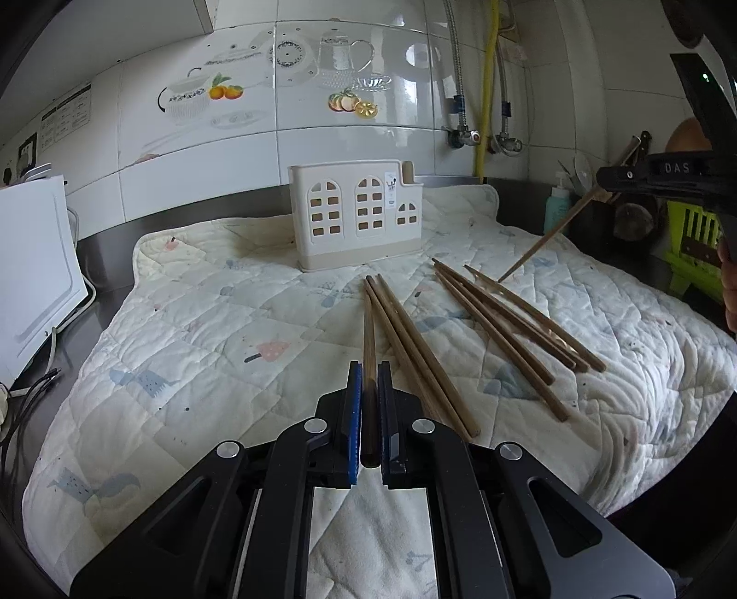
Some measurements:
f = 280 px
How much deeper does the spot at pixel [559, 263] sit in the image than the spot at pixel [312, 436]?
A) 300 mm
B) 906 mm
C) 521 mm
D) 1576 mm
A
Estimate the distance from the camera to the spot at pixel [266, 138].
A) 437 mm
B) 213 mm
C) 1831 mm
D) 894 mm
A
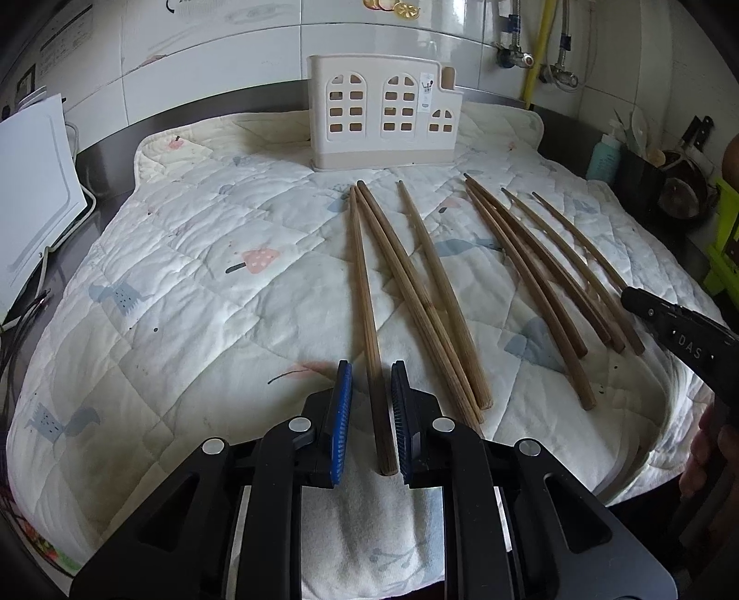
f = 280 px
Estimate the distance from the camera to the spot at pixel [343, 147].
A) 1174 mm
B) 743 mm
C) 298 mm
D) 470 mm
C
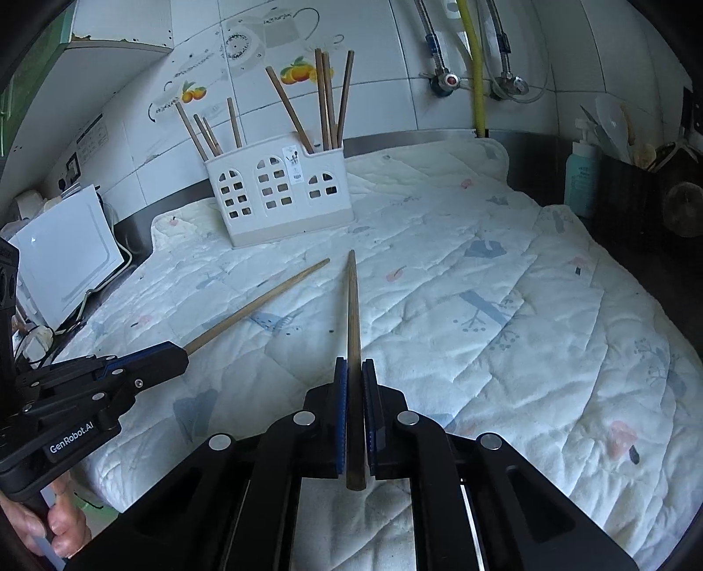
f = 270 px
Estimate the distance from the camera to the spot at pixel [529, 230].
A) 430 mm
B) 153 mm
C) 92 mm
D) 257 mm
D
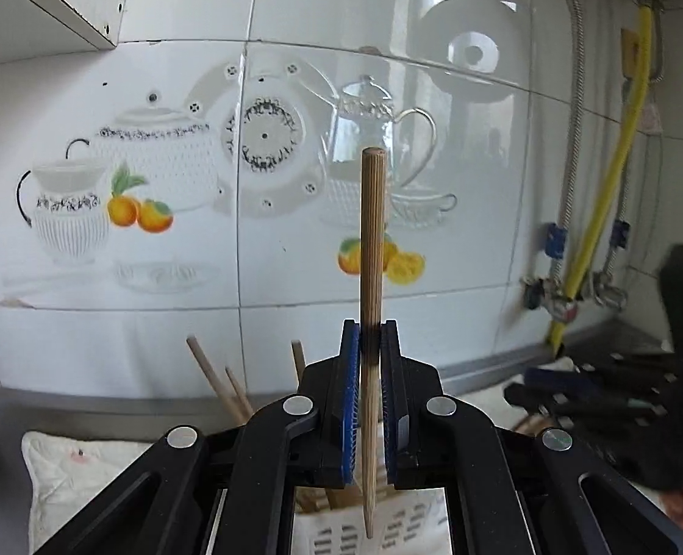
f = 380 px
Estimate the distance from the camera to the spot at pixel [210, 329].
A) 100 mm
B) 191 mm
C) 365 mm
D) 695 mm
C
